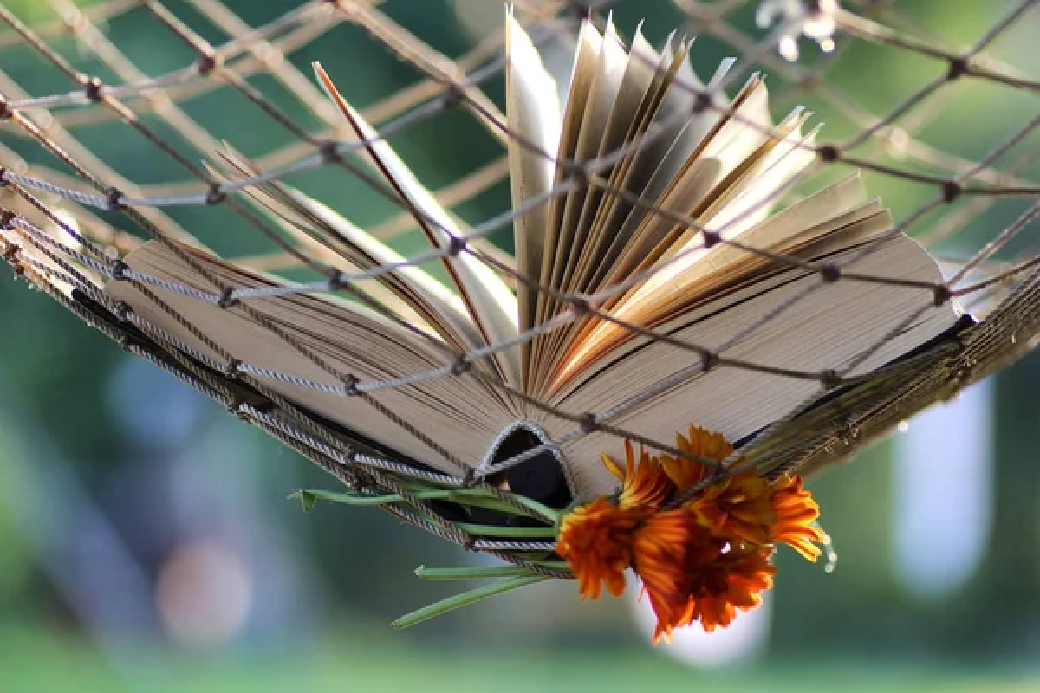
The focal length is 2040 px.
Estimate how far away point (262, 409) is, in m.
0.616
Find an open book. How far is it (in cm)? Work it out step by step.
Pixel: (578, 245)
Endpoints: (120, 300), (917, 245)
Apparent size = √((917 − 120)² + (300 − 245)²) = 799 px
Actual size ≈ 23.0 cm
Depth = focal length × actual size ÷ apparent size = 2040 × 23.0 ÷ 799 = 58.7 cm
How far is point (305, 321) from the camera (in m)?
0.605
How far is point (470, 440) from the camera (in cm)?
60.0
